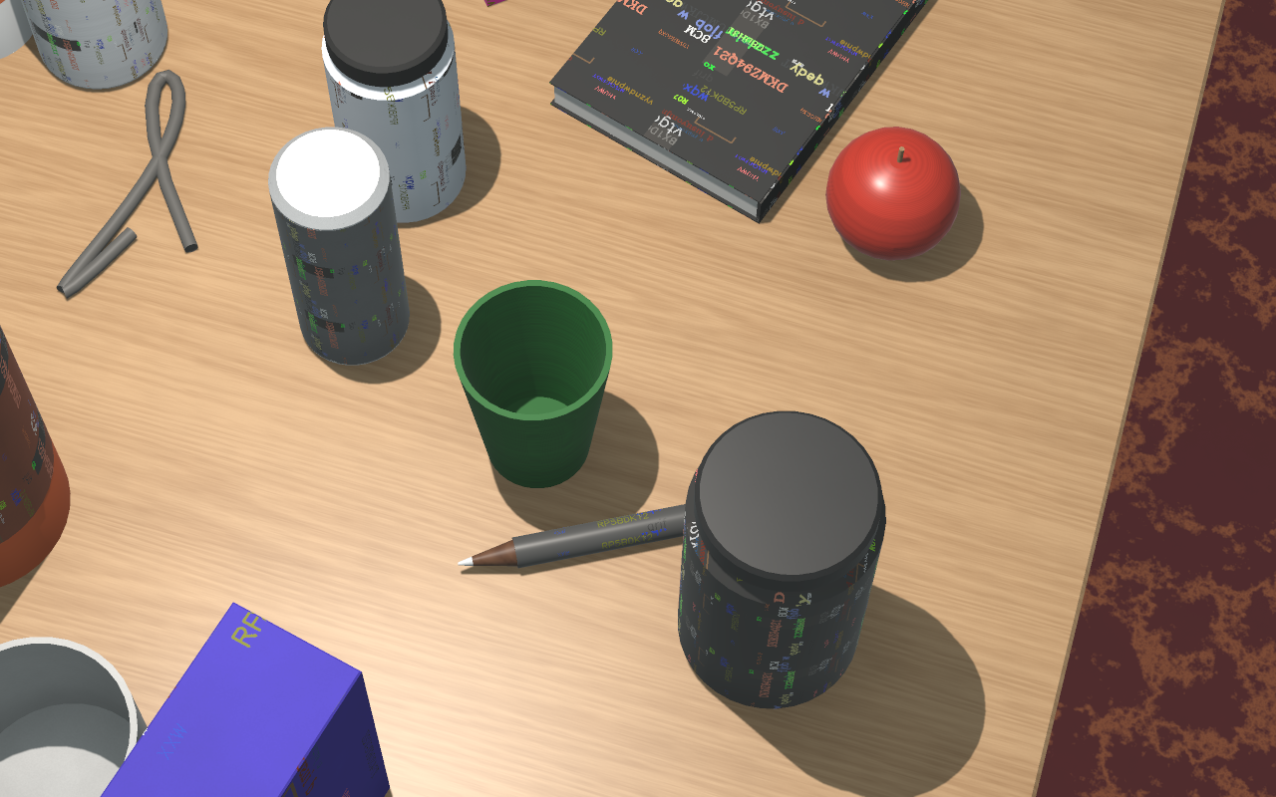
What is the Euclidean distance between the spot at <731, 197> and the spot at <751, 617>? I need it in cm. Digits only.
28.4
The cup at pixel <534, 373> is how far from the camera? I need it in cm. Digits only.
116.8
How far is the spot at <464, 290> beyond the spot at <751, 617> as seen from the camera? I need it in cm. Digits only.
19.3
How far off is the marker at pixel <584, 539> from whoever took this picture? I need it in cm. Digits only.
114.1
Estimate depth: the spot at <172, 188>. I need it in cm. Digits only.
123.2
